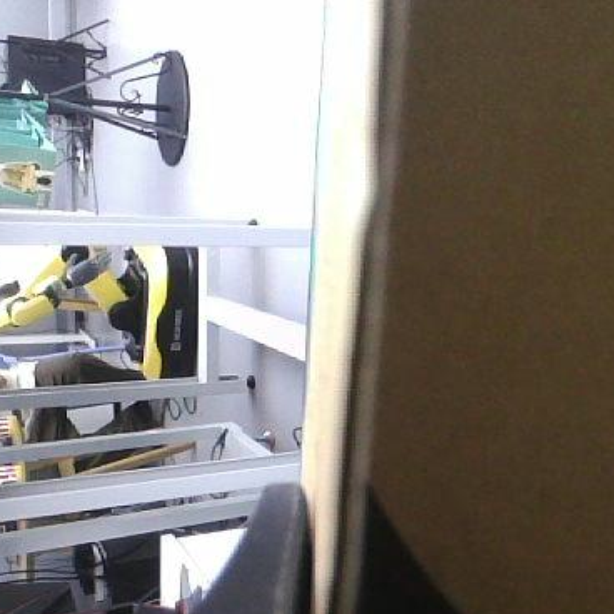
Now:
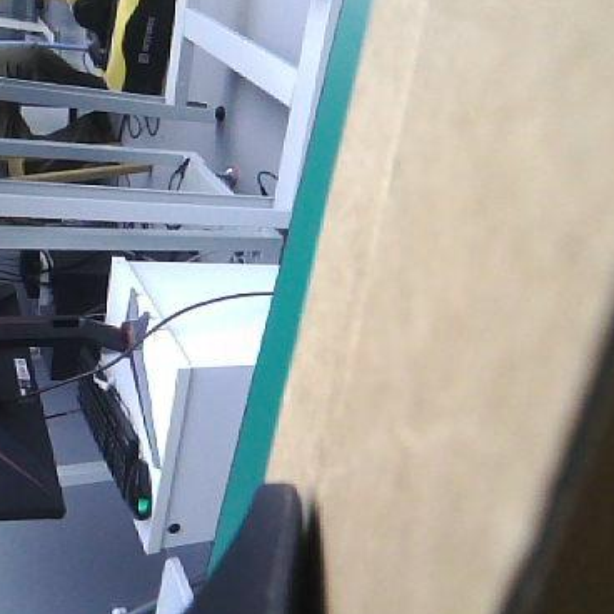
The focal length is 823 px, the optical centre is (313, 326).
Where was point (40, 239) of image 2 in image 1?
[93, 531]
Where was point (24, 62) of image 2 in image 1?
[67, 370]
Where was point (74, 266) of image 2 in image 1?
[126, 553]
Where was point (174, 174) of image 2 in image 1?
[215, 445]
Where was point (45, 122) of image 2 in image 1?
[92, 420]
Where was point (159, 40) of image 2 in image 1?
[187, 328]
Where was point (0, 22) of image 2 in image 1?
[45, 339]
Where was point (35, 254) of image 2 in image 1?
[88, 548]
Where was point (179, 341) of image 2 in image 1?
hidden
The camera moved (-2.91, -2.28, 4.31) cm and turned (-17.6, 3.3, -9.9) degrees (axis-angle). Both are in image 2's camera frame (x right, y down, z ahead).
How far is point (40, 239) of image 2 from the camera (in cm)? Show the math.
In image 1: (93, 531)
Lens distortion: small
With the camera's turn undone = (93, 531) rotated by (17.6, -3.3, 9.9) degrees = (36, 232)
Disparity in y = 232 − 239 = -7 px, too small to triangulate
Depth by eye ≈ 193.4 cm
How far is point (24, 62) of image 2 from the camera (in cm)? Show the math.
In image 1: (67, 370)
Lens distortion: small
With the camera's turn undone = (67, 370) rotated by (17.6, -3.3, 9.9) degrees = (22, 61)
Disparity in x = 22 − 24 = -2 px, too small to triangulate
Depth by eye ≈ 346.8 cm
